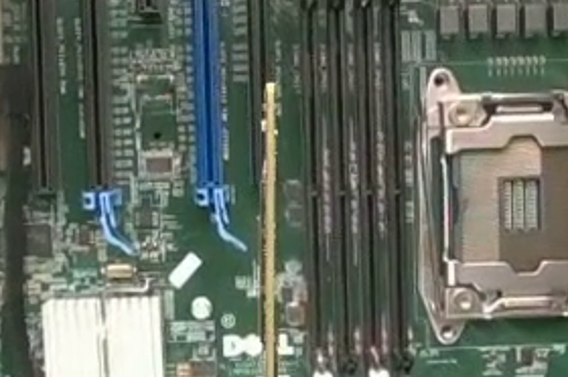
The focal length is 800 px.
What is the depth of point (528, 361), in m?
0.305
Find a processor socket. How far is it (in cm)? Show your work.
Position in the image: (524, 165)
Edge pixels: (519, 94), (523, 317)
Span in the image = sqrt((523 - 519)**2 + (317 - 94)**2) = 223 px
Real span ~ 8.4 cm
Distance from the camera = focal length * real span / span in the image = 800 * 8.4 / 223 = 30.1 cm
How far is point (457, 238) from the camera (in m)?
0.302
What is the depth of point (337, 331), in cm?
30.3
